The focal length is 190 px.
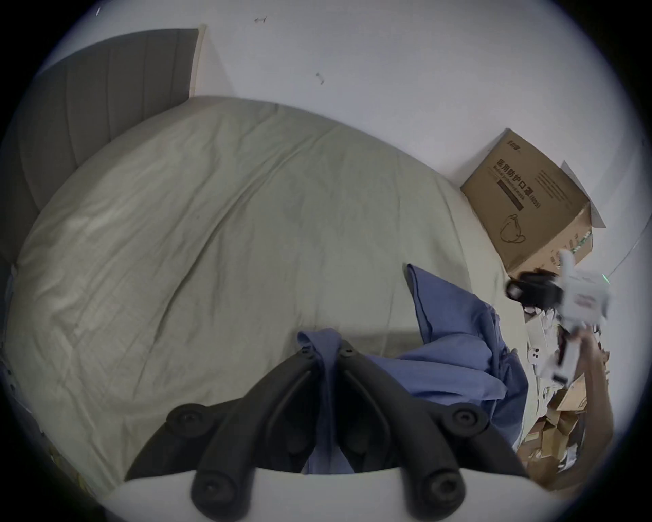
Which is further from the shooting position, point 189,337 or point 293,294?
point 293,294

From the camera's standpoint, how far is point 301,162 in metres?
0.375

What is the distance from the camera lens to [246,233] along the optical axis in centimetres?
23.6

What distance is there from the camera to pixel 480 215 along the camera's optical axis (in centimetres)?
74.2

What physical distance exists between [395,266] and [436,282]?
8.0 cm

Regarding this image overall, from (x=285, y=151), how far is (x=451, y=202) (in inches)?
25.23

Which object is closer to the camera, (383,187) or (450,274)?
(450,274)

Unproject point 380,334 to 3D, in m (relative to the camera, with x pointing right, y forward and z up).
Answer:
(0.068, 0.226, -0.092)

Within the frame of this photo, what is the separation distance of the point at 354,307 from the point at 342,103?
0.838 meters

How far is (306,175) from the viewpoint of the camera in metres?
0.355

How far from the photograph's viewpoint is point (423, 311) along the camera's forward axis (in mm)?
265

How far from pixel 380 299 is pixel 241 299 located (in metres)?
0.178

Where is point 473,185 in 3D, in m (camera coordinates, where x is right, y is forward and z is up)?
(0.805, 0.802, 0.416)

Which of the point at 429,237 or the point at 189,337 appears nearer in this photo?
the point at 189,337

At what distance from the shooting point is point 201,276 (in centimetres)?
18.6

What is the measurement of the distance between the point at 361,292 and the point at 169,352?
0.235m

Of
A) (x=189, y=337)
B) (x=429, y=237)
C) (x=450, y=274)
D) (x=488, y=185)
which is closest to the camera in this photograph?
(x=189, y=337)

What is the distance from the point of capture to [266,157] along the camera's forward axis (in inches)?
13.65

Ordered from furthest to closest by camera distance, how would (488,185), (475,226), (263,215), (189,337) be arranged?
(488,185) > (475,226) > (263,215) > (189,337)

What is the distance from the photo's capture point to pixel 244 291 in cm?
19.7

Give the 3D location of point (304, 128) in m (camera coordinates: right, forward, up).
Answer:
(-0.068, 0.509, 0.416)

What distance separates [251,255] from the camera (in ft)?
0.731

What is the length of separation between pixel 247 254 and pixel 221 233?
0.155 feet
